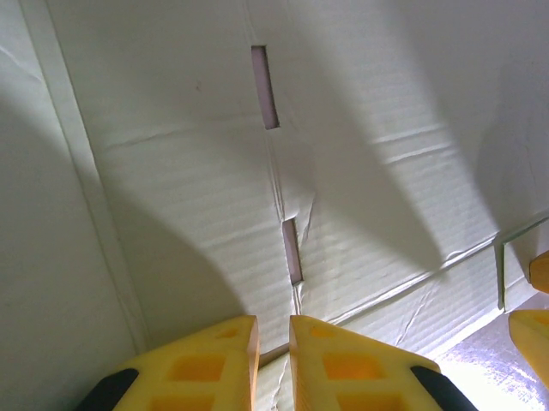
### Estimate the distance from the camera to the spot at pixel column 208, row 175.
~0.081 meters

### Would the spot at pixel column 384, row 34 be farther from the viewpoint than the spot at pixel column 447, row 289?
No

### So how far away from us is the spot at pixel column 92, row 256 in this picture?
~0.072 meters

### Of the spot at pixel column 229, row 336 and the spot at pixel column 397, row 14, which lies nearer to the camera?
The spot at pixel column 229, row 336

